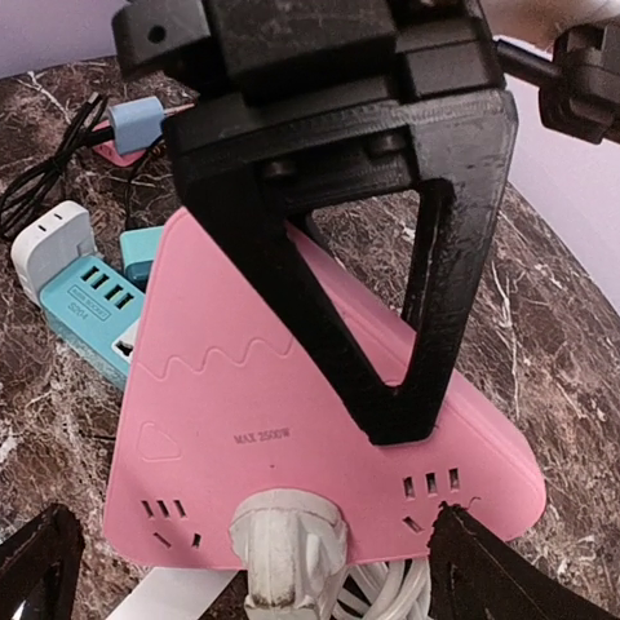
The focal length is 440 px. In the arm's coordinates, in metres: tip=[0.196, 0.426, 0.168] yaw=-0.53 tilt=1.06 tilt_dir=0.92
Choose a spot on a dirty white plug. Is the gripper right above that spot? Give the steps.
Dirty white plug: at (288, 535)
Spot straight below the gripper: (246, 540)
Error right in the picture ≈ 0.011 m
Error up in the picture ≈ 0.002 m
Picture right, in the arm's axes = (cos(yaw), sin(yaw)) = (cos(-0.53), sin(-0.53)) = (0.863, -0.506)
Picture up, in the arm's axes = (-sin(yaw), cos(yaw)) = (0.506, 0.863)
Move = error right × picture right + error up × picture up = 0.011 × (0.863, -0.506) + 0.002 × (0.506, 0.863) = (0.011, -0.004) m
New position = tip + move = (0.196, 0.426) + (0.011, -0.004) = (0.207, 0.422) m
Distance to move = √(0.011² + (-0.004)²) = 0.012 m
Lined up (within 0.02 m)? 0.012 < 0.02, so yes
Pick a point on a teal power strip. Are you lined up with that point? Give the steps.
Teal power strip: at (91, 304)
Spot straight below the gripper: (246, 540)
Error right in the picture ≈ -0.076 m
Error up in the picture ≈ 0.137 m
Picture right, in the arm's axes = (cos(yaw), sin(yaw)) = (cos(-0.53), sin(-0.53)) = (0.863, -0.506)
Picture up, in the arm's axes = (-sin(yaw), cos(yaw)) = (0.506, 0.863)
Move = error right × picture right + error up × picture up = -0.076 × (0.863, -0.506) + 0.137 × (0.506, 0.863) = (0.004, 0.157) m
New position = tip + move = (0.196, 0.426) + (0.004, 0.157) = (0.200, 0.583) m
Distance to move = √(0.004² + 0.157²) = 0.157 m
Lined up (within 0.02 m)? 0.157 ≥ 0.02, so no
